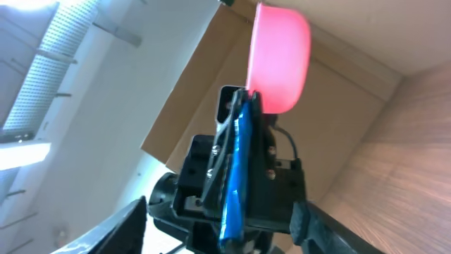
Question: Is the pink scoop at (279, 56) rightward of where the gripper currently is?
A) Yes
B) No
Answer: A

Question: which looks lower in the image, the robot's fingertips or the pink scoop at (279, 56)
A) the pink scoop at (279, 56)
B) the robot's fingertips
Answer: B

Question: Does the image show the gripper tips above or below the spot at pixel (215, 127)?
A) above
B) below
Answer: B

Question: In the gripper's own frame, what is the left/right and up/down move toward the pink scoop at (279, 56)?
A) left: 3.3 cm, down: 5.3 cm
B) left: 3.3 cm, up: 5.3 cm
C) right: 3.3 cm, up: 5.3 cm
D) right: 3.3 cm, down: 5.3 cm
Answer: C

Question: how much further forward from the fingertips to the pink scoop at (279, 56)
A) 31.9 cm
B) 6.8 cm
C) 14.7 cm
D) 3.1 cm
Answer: B

